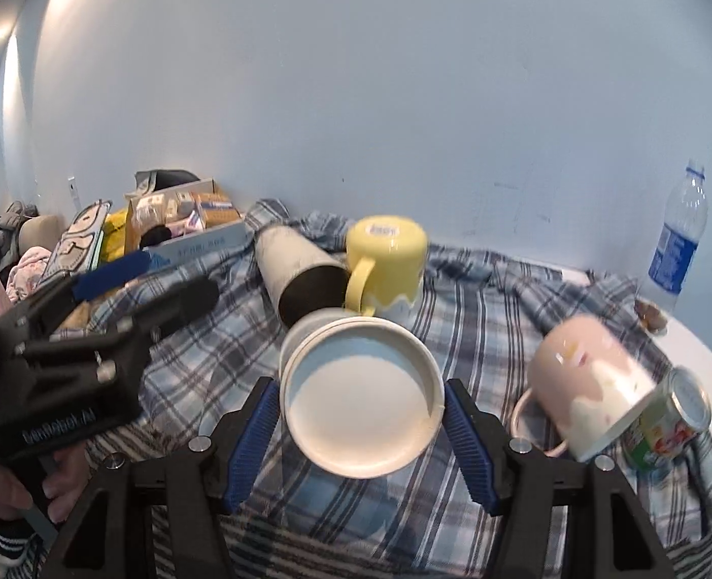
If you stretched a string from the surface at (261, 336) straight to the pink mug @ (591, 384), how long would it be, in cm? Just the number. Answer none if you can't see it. 30.2
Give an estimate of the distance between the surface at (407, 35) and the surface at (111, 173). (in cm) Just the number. 85.8
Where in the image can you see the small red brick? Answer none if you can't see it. none
